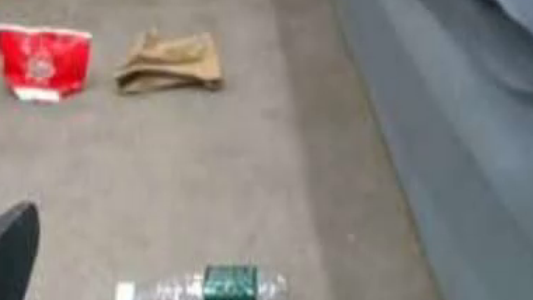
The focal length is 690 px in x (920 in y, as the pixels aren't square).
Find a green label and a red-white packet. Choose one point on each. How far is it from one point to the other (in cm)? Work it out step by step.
Green label: at (230, 285), depth ≈ 69.1 cm
Red-white packet: at (44, 60), depth ≈ 118.3 cm
Difference in the image plane ≈ 39.6 cm
Depth difference = 118.3 - 69.1 = 49.2 cm
Straight-line distance = √(difference in the image plane² + depth difference²) = √(39.6² + 49.2²) = 63.2 cm
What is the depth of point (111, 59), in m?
1.317
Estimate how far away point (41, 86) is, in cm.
118.7
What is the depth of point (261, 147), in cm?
105.1
